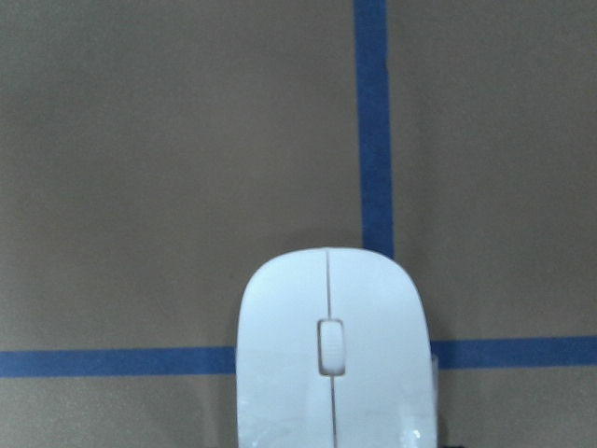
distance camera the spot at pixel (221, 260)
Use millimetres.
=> About 153 mm
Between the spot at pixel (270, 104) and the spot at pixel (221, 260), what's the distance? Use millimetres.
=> About 57 mm
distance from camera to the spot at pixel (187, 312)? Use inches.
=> About 6 in
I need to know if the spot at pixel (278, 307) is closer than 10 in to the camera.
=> Yes
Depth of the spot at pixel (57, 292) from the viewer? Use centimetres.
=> About 16 cm
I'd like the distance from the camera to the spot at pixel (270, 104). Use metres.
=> About 0.15 m
